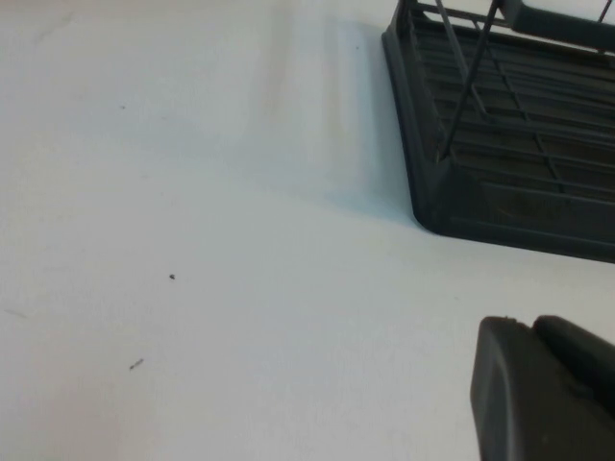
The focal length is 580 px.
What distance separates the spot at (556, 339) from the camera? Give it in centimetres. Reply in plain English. It's roughly 11 cm from the lens.
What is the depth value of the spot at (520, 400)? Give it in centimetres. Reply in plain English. Roughly 9 cm from the viewpoint.
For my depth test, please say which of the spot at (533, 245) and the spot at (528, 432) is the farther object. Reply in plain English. The spot at (533, 245) is the more distant one.
